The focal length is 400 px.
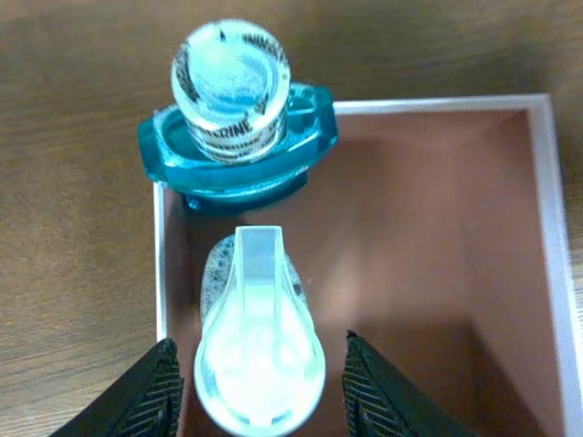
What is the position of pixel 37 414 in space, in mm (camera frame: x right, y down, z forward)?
(-170, 131, 250)

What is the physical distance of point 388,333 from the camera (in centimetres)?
27.3

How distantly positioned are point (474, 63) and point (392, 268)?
16.4cm

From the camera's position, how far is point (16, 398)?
0.819 ft

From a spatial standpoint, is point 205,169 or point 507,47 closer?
point 205,169

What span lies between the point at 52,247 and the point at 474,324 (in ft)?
0.969

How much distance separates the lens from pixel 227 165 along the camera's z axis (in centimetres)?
13.8

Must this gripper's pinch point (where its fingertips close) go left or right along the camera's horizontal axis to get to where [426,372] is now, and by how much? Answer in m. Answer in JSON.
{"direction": "right", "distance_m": 0.099}

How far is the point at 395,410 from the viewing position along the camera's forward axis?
0.204 feet

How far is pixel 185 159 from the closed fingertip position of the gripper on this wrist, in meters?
0.076

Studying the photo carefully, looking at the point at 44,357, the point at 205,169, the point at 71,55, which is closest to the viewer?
the point at 205,169

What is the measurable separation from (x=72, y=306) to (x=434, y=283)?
249 mm

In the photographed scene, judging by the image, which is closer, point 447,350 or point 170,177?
point 170,177

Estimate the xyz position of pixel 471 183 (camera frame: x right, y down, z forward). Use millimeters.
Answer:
(126, -24, 286)

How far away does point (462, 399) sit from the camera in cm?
27.3

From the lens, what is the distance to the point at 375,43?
293mm

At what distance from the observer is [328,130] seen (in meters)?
0.158

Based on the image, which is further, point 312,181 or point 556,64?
point 556,64

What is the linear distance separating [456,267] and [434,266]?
0.015 m

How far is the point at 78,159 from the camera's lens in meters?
0.267

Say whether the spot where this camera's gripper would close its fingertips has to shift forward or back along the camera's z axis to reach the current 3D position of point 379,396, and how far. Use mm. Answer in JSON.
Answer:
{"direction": "back", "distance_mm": 26}

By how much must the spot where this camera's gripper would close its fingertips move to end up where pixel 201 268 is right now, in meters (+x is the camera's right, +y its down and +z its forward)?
(-0.055, 0.000, 0.171)

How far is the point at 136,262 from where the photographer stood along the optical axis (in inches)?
10.40

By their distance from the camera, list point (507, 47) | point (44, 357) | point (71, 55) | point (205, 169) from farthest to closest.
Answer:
1. point (507, 47)
2. point (71, 55)
3. point (44, 357)
4. point (205, 169)

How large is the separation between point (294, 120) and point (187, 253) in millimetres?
140

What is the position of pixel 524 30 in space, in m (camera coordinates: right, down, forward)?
(0.173, -0.140, 0.304)
